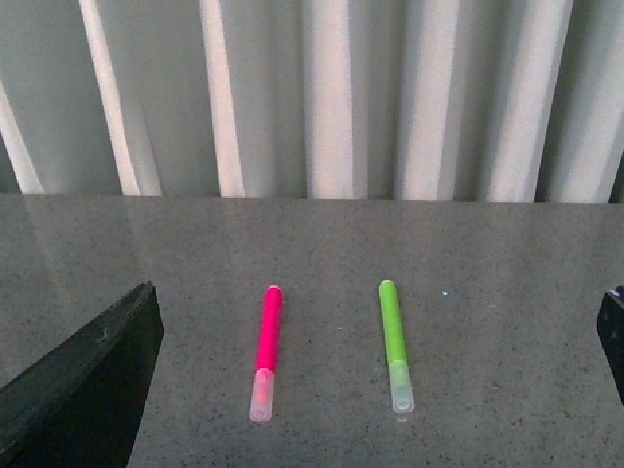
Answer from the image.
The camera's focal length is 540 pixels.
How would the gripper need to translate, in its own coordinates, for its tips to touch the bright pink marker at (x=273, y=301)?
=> About 0.057 m to the left, 0.269 m down and 0.290 m forward.
